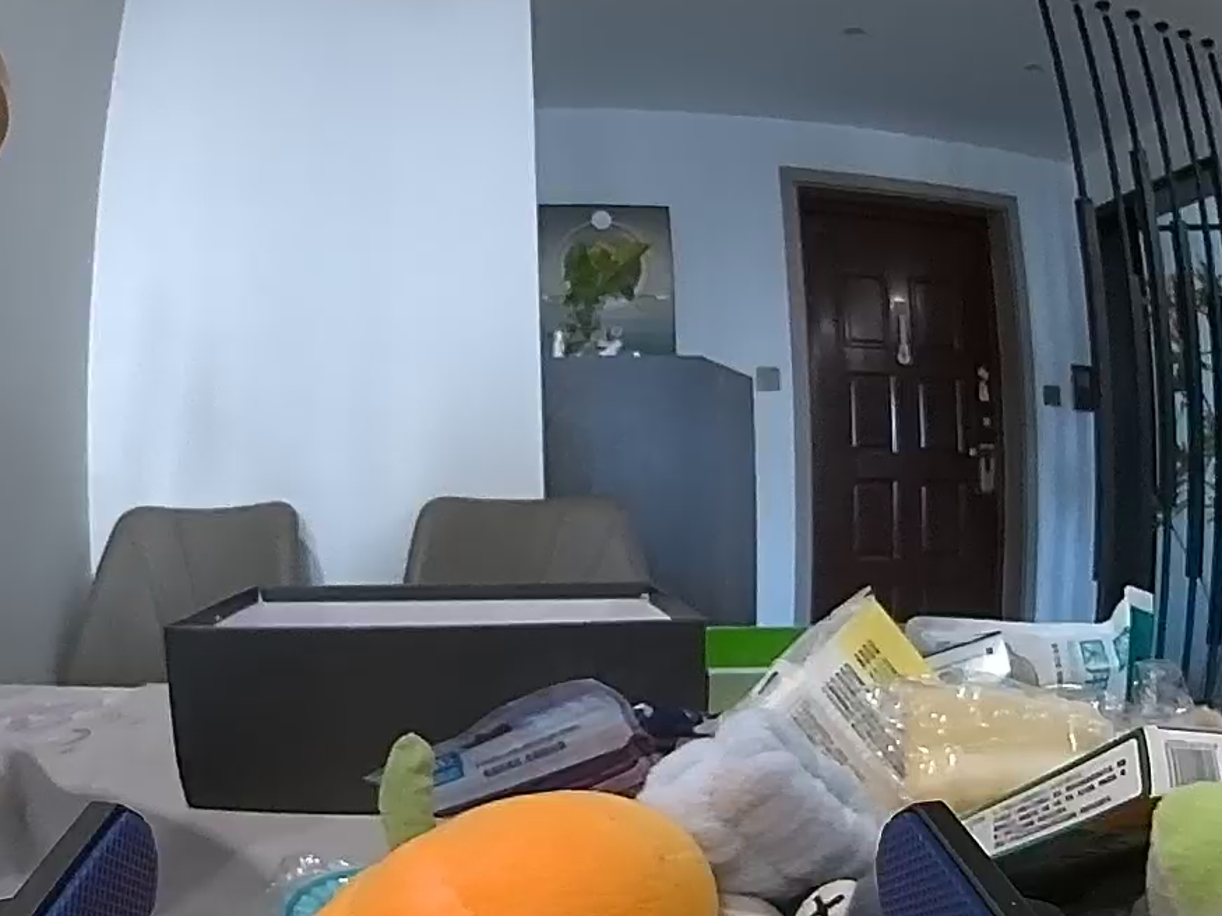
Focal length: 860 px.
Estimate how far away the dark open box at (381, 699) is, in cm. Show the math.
Physical size ≈ 31.7 cm
Edges: (170, 703), (704, 693)
Size in the image = √((704 − 170)² + (703 − 693)²) = 534 px
Distance = focal length × physical size / size in the image = 860 × 31.7 / 534 = 51.1 cm
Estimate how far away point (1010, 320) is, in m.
2.95
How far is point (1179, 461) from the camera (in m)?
1.96
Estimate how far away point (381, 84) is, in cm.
147.0
